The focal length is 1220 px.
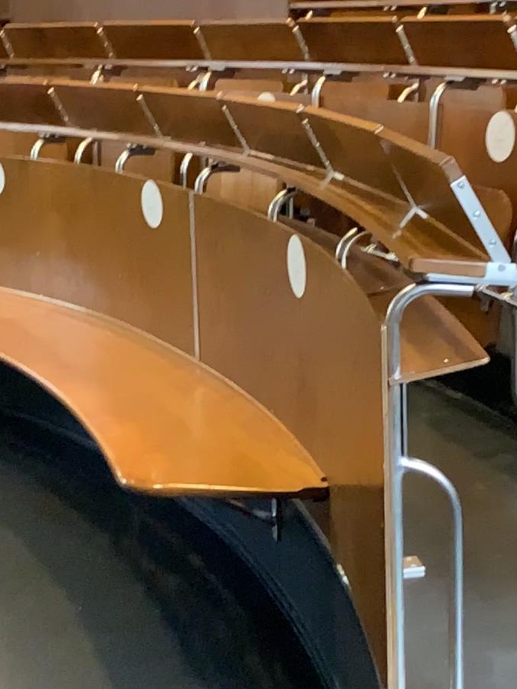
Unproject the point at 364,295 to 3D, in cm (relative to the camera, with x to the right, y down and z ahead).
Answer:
(19, -9, 222)

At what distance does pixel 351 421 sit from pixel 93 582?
3.80 feet

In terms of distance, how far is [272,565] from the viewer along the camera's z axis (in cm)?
300

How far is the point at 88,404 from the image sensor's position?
3131 mm

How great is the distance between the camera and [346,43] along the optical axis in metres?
4.25

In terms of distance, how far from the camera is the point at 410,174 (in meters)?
2.49

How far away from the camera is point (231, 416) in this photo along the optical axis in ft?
9.90

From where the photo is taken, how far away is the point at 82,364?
3.44 meters

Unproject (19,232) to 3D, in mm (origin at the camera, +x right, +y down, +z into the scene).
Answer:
(-861, -406, 4430)

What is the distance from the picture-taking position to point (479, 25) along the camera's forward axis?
366 centimetres

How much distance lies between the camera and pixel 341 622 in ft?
8.93

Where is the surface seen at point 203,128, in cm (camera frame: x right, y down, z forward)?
(-16, -62, 351)

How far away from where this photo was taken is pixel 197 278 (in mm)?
3449
